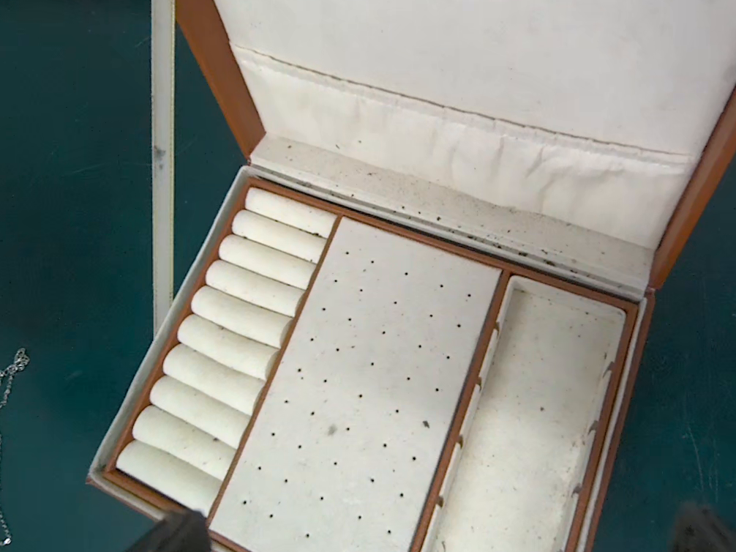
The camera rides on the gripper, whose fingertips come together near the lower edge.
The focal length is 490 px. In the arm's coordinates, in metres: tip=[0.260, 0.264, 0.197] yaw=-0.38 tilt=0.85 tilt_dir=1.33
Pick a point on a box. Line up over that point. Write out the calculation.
Box: at (496, 28)
Going straight down, the gripper lands at: (483, 502)
Error right in the image ≈ 0.015 m
Error up in the image ≈ 0.162 m
Image right, in the arm's axes = (cos(yaw), sin(yaw)) = (cos(-0.38), sin(-0.38)) = (0.929, -0.371)
Image up, in the arm's axes = (-sin(yaw), cos(yaw)) = (0.371, 0.929)
Move = error right × image right + error up × image up = 0.015 × (0.929, -0.371) + 0.162 × (0.371, 0.929) = (0.074, 0.145) m
Target = tip + move = (0.260, 0.264) + (0.074, 0.145) = (0.334, 0.409) m
Distance to move = √(0.074² + 0.145²) = 0.163 m
Lined up to begin with (within 0.02 m)? 0.163 ≥ 0.02, so no
